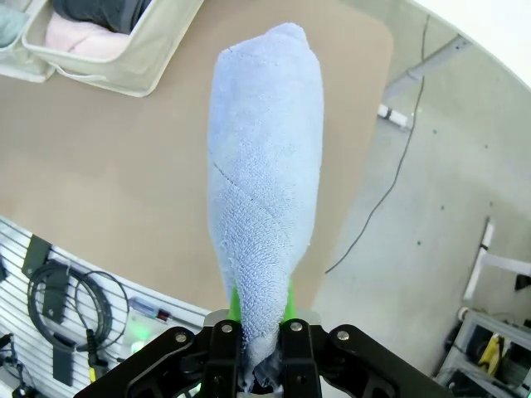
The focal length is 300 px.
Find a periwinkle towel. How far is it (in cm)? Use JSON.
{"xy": [265, 165], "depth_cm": 13.0}
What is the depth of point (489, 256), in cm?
140.2
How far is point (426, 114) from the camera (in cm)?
145.1
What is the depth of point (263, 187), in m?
0.128
